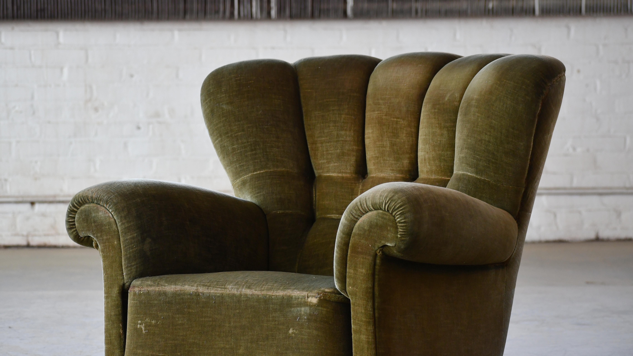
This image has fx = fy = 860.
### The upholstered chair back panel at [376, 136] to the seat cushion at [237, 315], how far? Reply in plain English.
Roughly 0.75 metres.

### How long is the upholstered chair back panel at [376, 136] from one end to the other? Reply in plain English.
Around 0.93 metres, longest side.

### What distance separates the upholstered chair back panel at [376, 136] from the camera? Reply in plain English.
Maybe 2.36 metres.

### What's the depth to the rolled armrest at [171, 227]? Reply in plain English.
2.03 metres.

